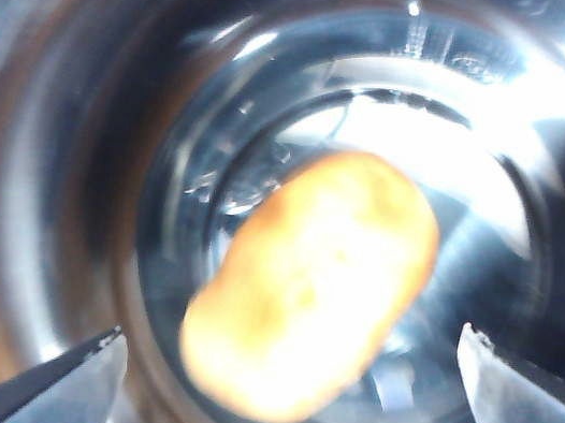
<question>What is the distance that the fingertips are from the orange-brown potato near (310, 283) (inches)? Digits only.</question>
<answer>0.8</answer>
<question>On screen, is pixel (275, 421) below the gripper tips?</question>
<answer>yes</answer>
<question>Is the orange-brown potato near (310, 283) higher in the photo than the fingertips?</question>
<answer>yes</answer>
